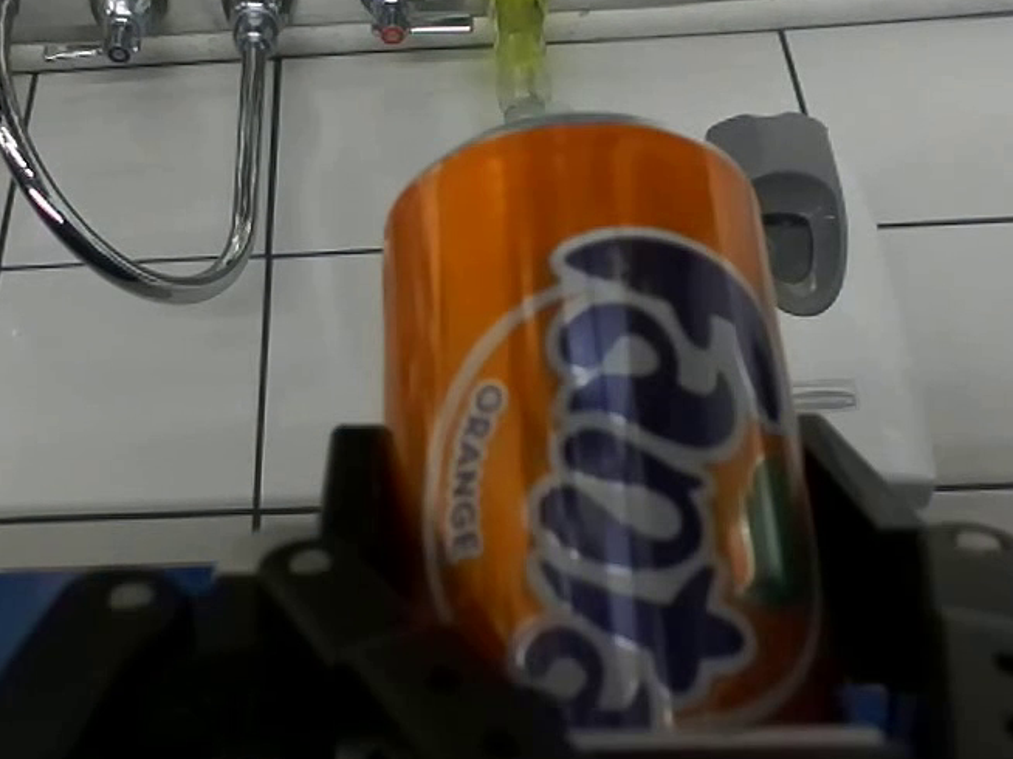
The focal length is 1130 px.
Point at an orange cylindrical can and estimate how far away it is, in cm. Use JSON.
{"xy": [589, 401], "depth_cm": 13.2}
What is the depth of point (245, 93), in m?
0.843
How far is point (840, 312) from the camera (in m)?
0.666
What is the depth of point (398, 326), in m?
0.156
